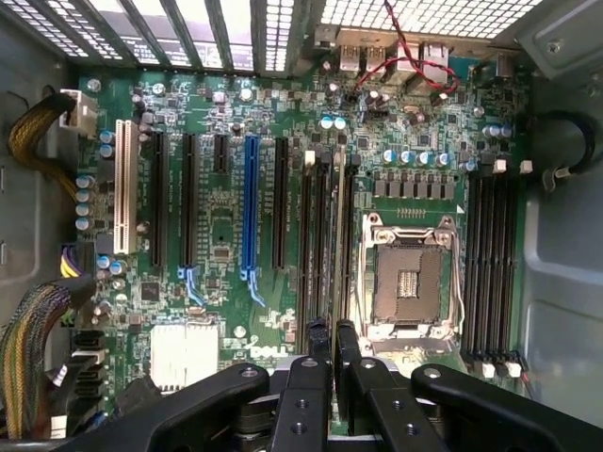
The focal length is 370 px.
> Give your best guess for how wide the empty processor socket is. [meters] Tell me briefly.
I'd estimate 0.049 metres.
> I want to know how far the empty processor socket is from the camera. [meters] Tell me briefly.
Approximately 0.272 metres.
